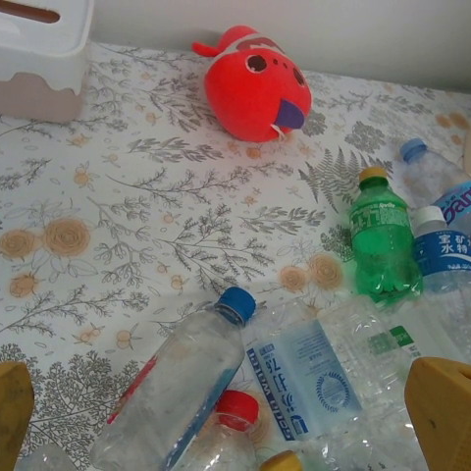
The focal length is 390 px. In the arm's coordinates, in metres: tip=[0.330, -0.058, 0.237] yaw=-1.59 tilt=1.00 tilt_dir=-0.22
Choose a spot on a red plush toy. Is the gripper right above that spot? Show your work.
Red plush toy: at (257, 90)
Where the gripper would land: (138, 429)
Gap right in the picture ≈ 0.089 m
Gap up in the picture ≈ 0.306 m
Picture right, in the arm's axes = (cos(yaw), sin(yaw)) = (cos(-1.59), sin(-1.59)) = (-0.019, -1.000)
Picture up, in the arm's axes = (-sin(yaw), cos(yaw)) = (1.000, -0.019)
Move = gap right * picture right + gap up * picture up = 0.089 * (-0.019, -1.000) + 0.306 * (1.000, -0.019) = (0.304, -0.095) m
Target = tip + move = (0.330, -0.058) + (0.304, -0.095) = (0.634, -0.153) m
Length of the move = sqrt(0.304^2 + (-0.095)^2) = 0.318 m
Lined up (within 0.02 m)? 0.318 >= 0.02, so no
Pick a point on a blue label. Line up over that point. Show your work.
Blue label: at (441, 250)
Where the gripper would land: (138, 429)
Gap right in the picture ≈ 0.295 m
Gap up in the picture ≈ 0.166 m
Picture right, in the arm's axes = (cos(yaw), sin(yaw)) = (cos(-1.59), sin(-1.59)) = (-0.019, -1.000)
Picture up, in the arm's axes = (-sin(yaw), cos(yaw)) = (1.000, -0.019)
Move = gap right * picture right + gap up * picture up = 0.295 * (-0.019, -1.000) + 0.166 * (1.000, -0.019) = (0.160, -0.298) m
Target = tip + move = (0.330, -0.058) + (0.160, -0.298) = (0.490, -0.356) m
Length of the move = sqrt(0.160^2 + (-0.298)^2) = 0.338 m
Lined up before moving (within 0.02 m)? 0.338 >= 0.02, so no
